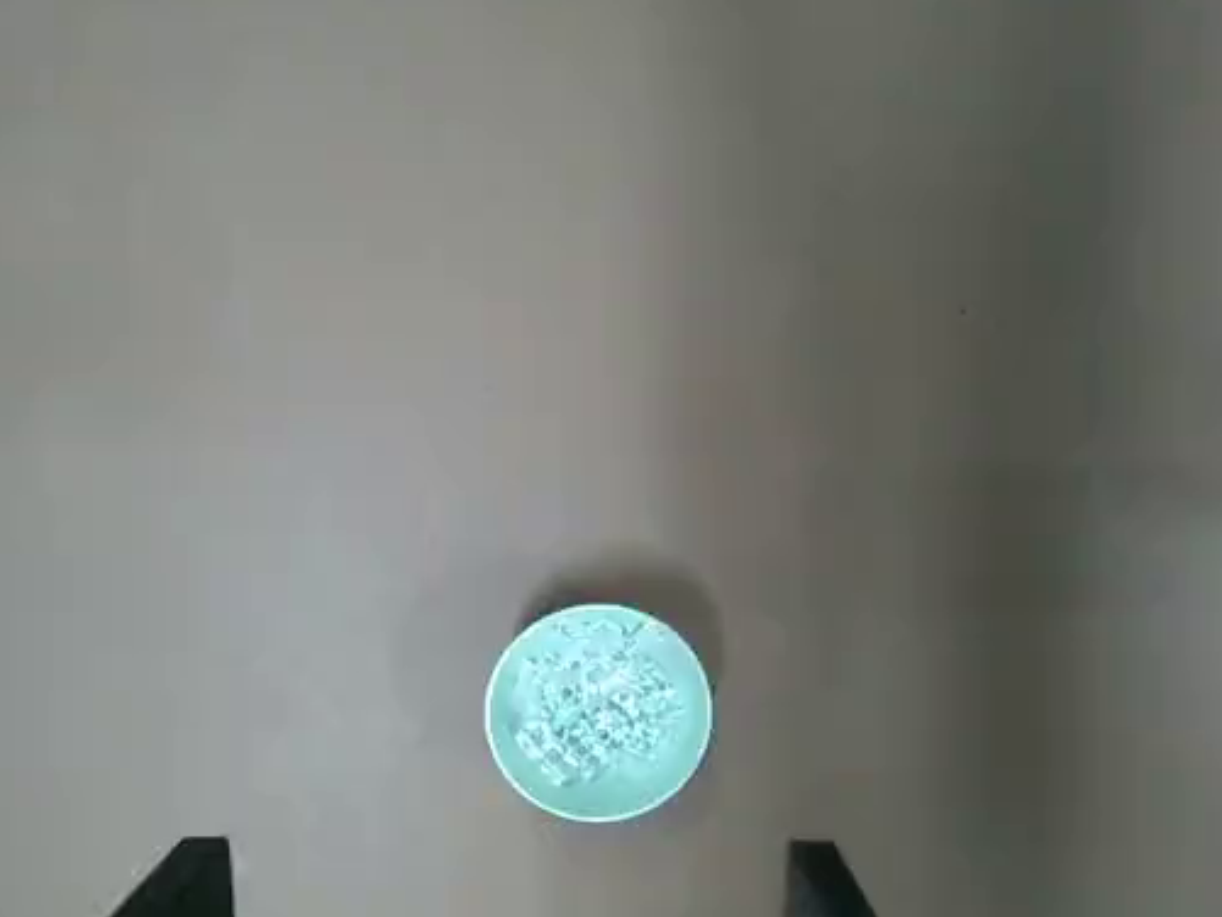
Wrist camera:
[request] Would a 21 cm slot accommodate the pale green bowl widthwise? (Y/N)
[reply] Y
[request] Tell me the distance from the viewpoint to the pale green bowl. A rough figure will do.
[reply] Roughly 59 cm
